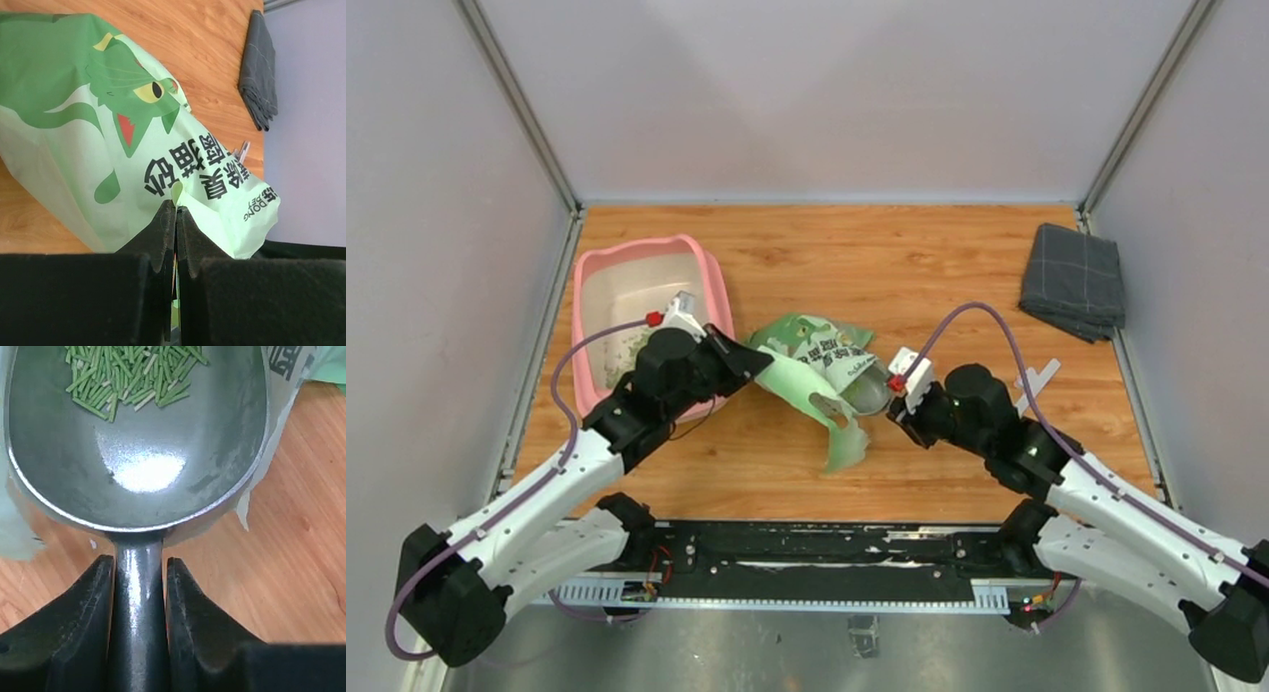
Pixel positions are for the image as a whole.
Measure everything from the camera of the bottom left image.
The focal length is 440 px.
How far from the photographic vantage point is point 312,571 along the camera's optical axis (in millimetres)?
295

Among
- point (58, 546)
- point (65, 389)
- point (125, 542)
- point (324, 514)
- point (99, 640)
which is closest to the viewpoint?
point (99, 640)

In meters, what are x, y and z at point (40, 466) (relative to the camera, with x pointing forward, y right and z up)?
(0.139, -0.042, 0.017)

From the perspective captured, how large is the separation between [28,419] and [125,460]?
0.120 feet

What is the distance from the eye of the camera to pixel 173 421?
165 millimetres

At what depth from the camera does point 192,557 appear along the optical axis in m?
0.283

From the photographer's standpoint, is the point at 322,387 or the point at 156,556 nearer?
the point at 156,556

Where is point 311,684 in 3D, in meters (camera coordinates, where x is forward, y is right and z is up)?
(0.033, 0.010, -0.012)

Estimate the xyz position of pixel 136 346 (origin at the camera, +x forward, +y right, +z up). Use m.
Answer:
(0.167, -0.014, 0.066)

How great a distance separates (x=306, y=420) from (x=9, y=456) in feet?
0.773

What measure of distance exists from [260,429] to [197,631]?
0.077 m

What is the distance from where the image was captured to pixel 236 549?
28.9 centimetres

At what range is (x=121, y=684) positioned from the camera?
0.103 meters

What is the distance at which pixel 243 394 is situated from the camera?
152 millimetres

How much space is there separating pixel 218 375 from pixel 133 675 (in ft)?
0.361

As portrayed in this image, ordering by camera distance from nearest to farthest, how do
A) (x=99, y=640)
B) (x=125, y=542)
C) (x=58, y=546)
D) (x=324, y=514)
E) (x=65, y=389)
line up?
1. (x=99, y=640)
2. (x=125, y=542)
3. (x=65, y=389)
4. (x=58, y=546)
5. (x=324, y=514)

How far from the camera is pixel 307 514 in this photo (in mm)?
301

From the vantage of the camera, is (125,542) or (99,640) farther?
(125,542)

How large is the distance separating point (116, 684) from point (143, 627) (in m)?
0.021

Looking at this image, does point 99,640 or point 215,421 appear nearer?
point 99,640

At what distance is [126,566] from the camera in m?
0.127

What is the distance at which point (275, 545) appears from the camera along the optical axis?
0.294 metres

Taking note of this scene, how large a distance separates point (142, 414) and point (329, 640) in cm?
20.7
